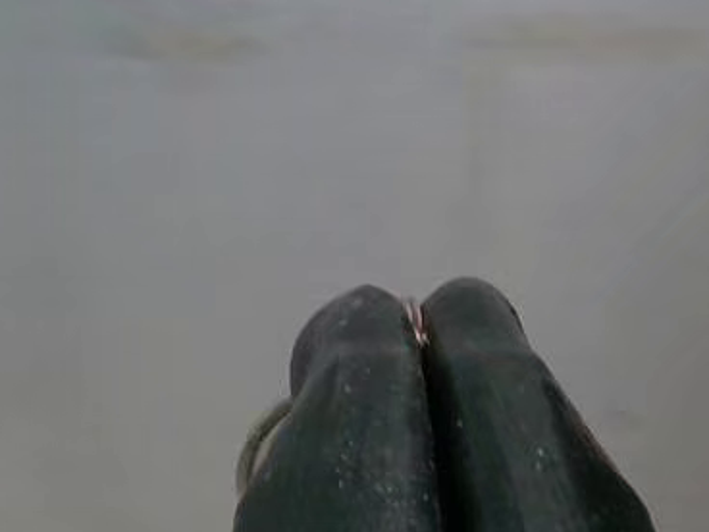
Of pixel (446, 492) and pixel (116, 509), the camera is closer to pixel (446, 492).
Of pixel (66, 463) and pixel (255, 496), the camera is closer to pixel (255, 496).
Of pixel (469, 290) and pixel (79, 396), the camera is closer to pixel (469, 290).
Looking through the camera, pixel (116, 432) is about 0.755 meters away.
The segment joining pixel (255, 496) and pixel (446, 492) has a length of 0.016 meters.
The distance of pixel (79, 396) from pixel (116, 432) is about 0.050 meters.
